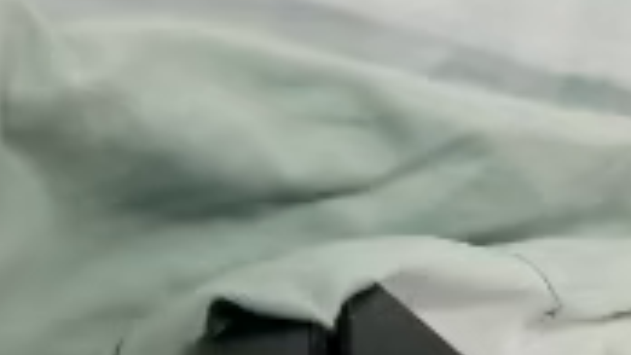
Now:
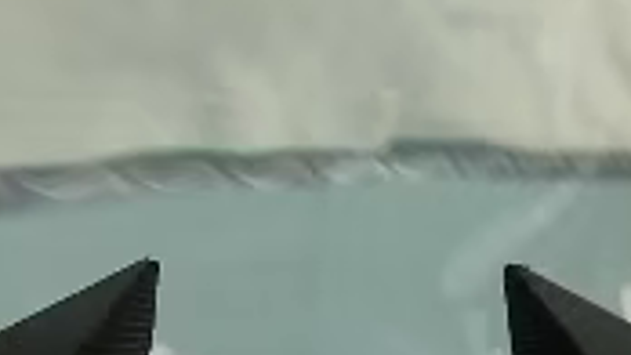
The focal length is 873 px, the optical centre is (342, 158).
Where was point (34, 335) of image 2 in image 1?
on the gripper
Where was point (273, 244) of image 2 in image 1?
out of view
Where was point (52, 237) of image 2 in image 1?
out of view
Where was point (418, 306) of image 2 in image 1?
out of view
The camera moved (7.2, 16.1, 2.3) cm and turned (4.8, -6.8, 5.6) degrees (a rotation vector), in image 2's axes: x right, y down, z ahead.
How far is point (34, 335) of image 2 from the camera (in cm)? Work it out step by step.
Same point in image 1: it moves with the camera, so can't triangulate
Depth by eye ~ 9.0 cm
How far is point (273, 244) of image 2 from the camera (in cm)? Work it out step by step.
Same point in image 1: out of view, so can't triangulate
Depth by eye ~ 30.0 cm
